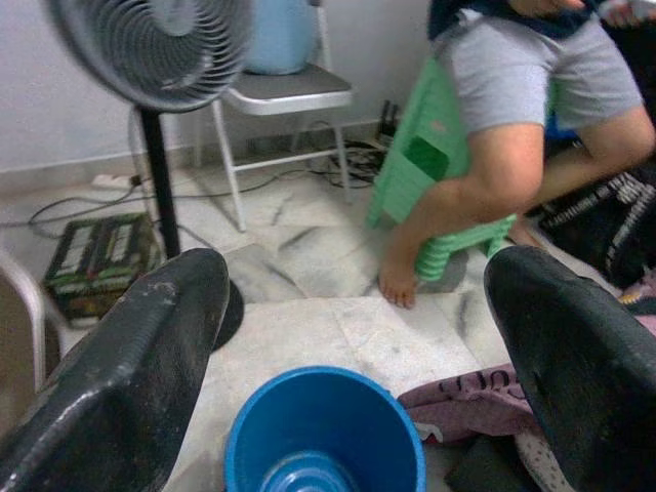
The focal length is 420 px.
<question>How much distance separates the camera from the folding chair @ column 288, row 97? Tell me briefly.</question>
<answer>Looking through the camera, the folding chair @ column 288, row 97 is about 107.3 centimeters away.</answer>
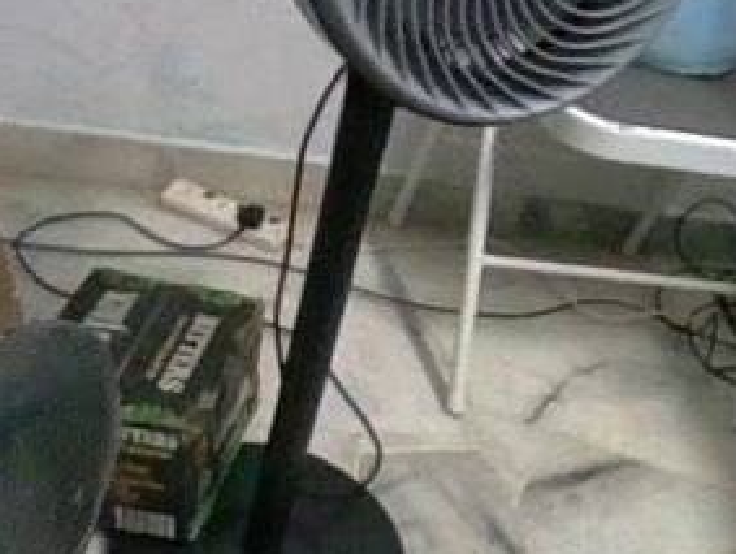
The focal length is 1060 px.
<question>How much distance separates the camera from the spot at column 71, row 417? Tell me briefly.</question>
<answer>Looking through the camera, the spot at column 71, row 417 is about 8.5 centimeters away.</answer>
